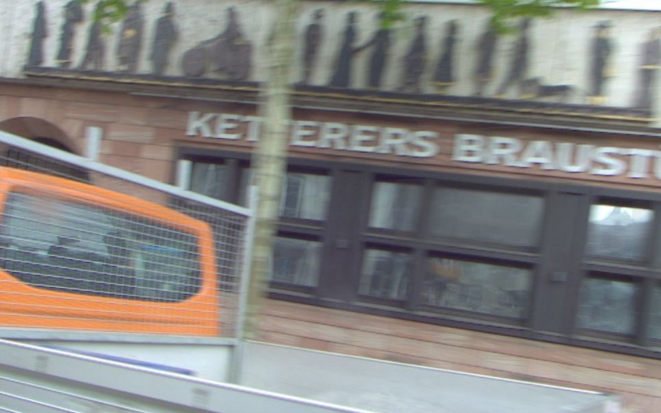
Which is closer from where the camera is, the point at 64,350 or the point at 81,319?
the point at 64,350

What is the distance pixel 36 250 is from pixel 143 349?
663mm

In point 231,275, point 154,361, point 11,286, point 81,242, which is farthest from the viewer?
point 231,275

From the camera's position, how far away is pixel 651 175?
31.1 ft

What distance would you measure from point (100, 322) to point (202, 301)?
61 cm

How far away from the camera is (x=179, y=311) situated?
10.7ft

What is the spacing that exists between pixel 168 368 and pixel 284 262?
3.53 feet

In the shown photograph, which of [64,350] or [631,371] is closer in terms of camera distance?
[64,350]

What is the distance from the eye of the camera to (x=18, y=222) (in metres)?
2.52

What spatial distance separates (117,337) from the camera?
2902 mm

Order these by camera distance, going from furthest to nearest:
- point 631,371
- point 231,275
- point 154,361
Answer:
1. point 631,371
2. point 231,275
3. point 154,361

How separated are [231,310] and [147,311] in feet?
2.19

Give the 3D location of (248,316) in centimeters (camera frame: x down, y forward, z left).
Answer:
(61, 375, 48)

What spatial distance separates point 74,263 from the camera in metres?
2.61

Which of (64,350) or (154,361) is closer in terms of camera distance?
(64,350)

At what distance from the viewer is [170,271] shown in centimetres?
312

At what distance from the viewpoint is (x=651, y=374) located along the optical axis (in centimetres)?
904

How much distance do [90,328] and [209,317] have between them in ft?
2.56

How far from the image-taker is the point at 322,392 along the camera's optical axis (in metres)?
3.73

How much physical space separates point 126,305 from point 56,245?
450 millimetres

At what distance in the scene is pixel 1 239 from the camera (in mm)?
2344

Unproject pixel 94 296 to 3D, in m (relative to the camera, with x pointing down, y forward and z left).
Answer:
(0.36, 2.72, 0.98)

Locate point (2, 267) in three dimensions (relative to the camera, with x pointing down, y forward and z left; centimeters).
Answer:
(21, 235, 117)
